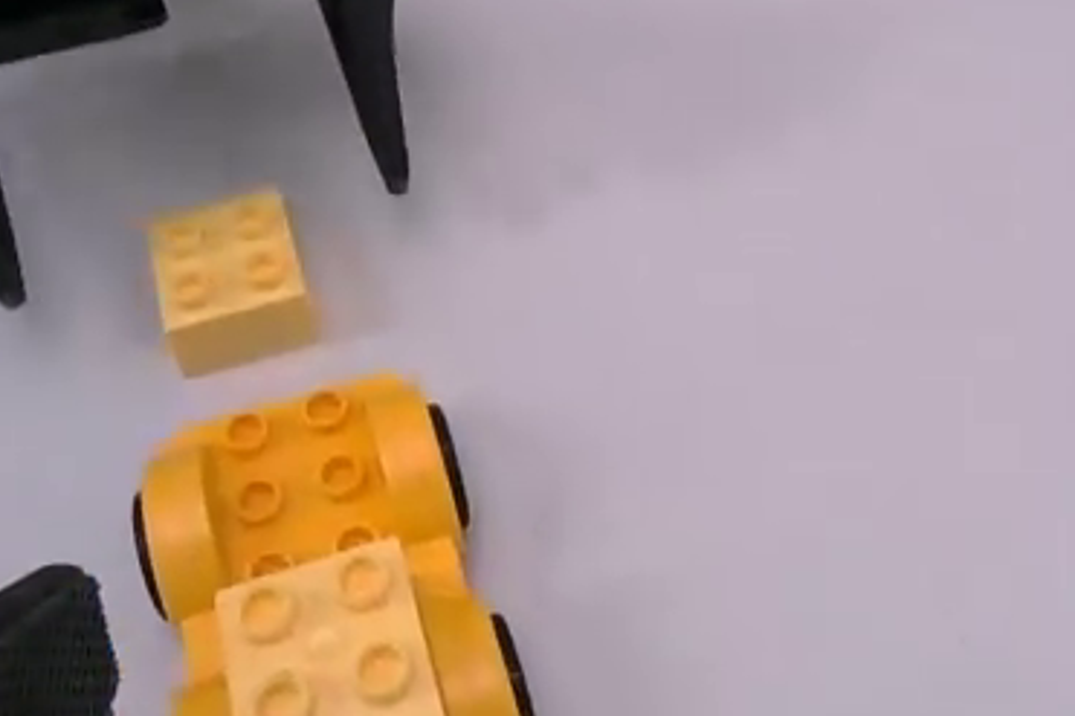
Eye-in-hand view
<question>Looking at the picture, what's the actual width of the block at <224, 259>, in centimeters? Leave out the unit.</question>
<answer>3.1</answer>
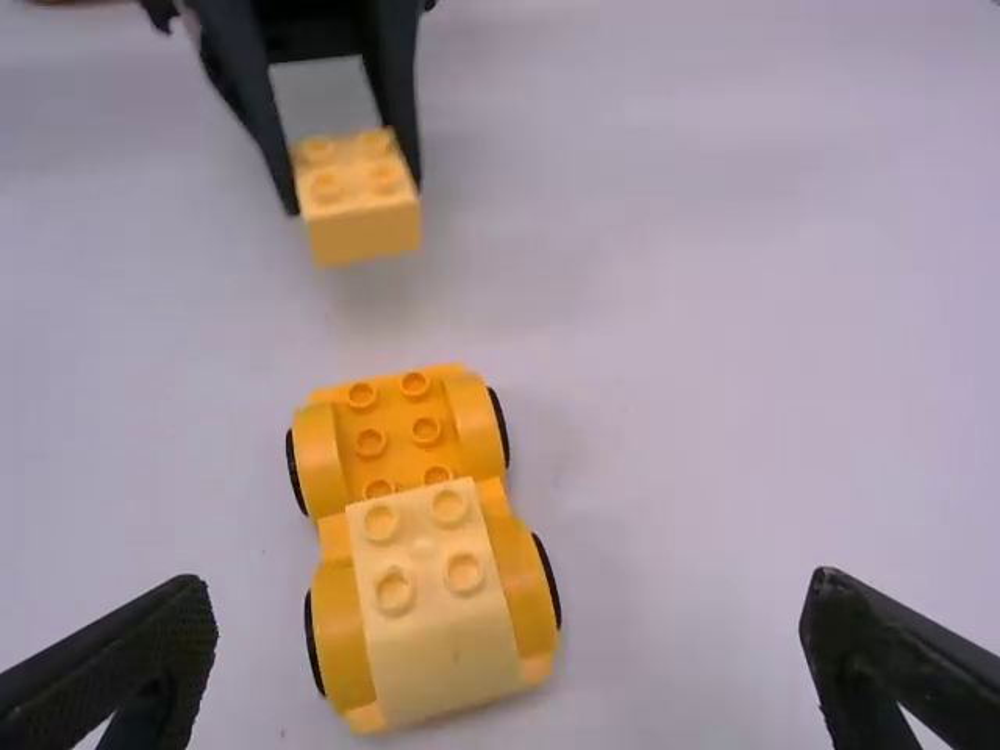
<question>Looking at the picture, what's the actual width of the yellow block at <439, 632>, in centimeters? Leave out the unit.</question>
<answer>3.1</answer>
